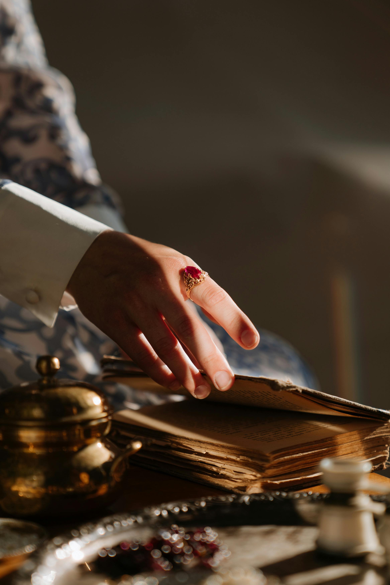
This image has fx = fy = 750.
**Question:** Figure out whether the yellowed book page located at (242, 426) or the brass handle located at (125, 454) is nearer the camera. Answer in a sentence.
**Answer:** The nearer one is the brass handle.

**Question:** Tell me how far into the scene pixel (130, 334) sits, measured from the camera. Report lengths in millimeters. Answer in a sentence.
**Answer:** The camera is 659 mm from pixel (130, 334).

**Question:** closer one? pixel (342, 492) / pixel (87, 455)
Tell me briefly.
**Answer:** pixel (342, 492)

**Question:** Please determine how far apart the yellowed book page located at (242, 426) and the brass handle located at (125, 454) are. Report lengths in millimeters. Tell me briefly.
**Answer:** ~128 mm

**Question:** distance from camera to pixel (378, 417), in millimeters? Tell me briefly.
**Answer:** Close to 597 mm.

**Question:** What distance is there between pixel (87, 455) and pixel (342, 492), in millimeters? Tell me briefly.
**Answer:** Around 181 mm.

